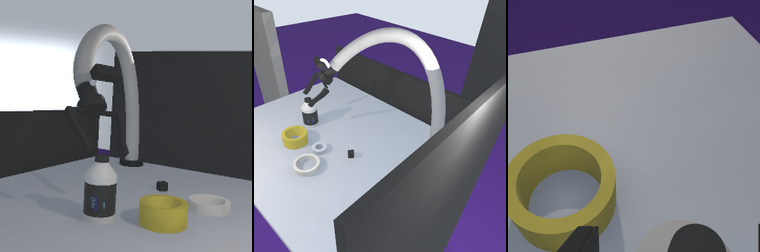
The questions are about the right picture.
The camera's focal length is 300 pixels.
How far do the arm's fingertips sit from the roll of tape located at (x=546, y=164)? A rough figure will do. around 20 centimeters
